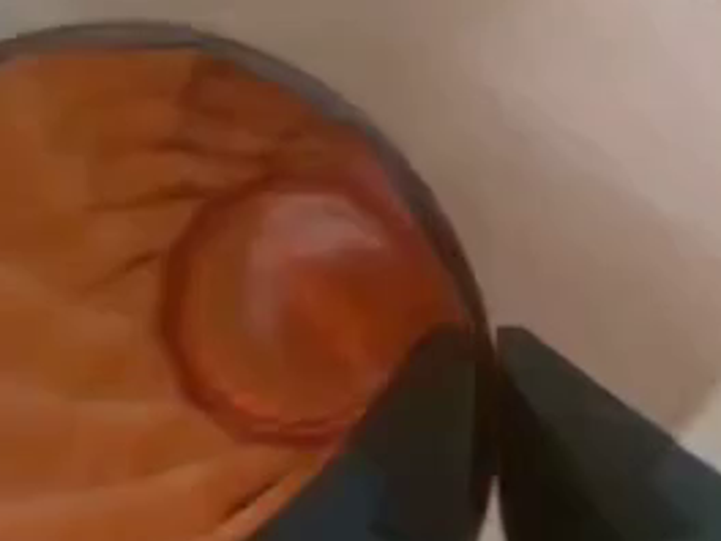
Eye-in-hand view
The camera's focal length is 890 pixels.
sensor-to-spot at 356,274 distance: 150 millimeters
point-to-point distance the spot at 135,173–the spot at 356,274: 40 millimeters
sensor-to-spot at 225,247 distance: 152 millimeters
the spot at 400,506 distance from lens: 65 millimeters
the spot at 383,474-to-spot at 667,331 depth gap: 123 millimeters
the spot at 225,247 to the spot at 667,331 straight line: 100 millimeters
